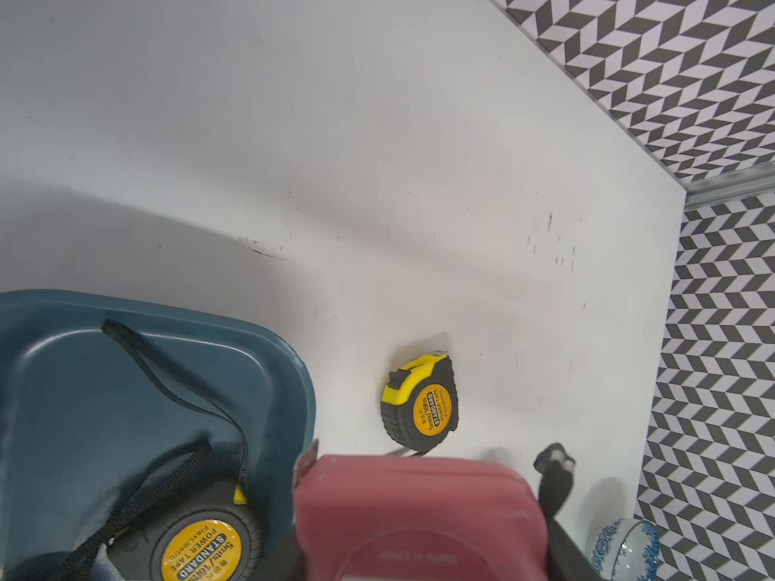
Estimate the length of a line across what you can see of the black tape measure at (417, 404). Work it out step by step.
Real size: about 7.2 cm
Edge pixels: (380, 410), (457, 398)
Apparent size = sqrt((457 - 380)^2 + (410 - 398)^2) = 78 px
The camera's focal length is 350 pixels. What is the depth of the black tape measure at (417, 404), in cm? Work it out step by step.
Depth = focal length * real size / apparent size = 350 * 7.2 / 78 = 32.3 cm
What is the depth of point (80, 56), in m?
0.212
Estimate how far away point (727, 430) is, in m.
0.561
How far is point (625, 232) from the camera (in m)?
0.533
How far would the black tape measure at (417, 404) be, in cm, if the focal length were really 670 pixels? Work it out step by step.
Depth = focal length * real size / apparent size = 670 * 7.2 / 78 = 61.8 cm
